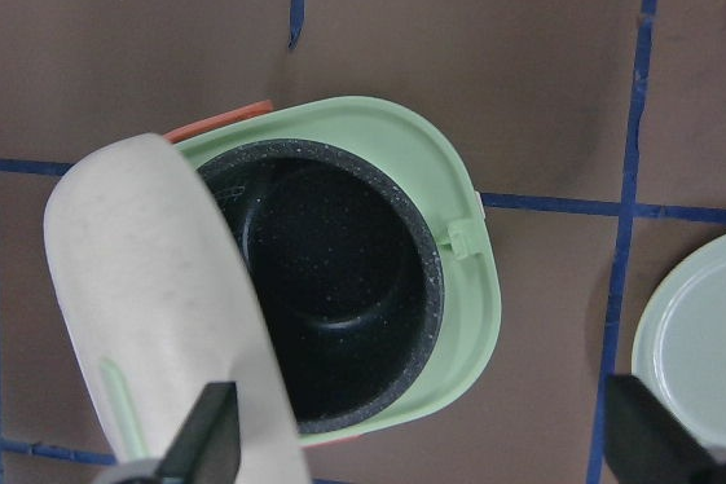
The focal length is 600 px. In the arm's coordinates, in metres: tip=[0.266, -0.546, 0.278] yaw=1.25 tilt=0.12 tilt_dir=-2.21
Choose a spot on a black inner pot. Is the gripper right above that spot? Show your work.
Black inner pot: at (330, 277)
Spot straight below the gripper: (429, 289)
Gap right in the image ≈ -0.067 m
Gap up in the image ≈ -0.020 m, after correcting for the viewing angle (in raw pixels, the point is above the landing spot)
Image right, in the arm's axes = (cos(yaw), sin(yaw)) = (cos(1.25), sin(1.25)) = (0.315, 0.949)
Image up, in the arm's axes = (-sin(yaw), cos(yaw)) = (-0.949, 0.315)
Move = gap right · image right + gap up · image up = -0.067 · (0.315, 0.949) + (-0.020) · (-0.949, 0.315) = (-0.002, -0.070) m
Target = tip + move = (0.266, -0.546) + (-0.002, -0.070) = (0.264, -0.616) m
Length of the move = √((-0.002)² + (-0.070)²) = 0.070 m
Lined up (within 0.02 m)? 0.070 ≥ 0.02, so no
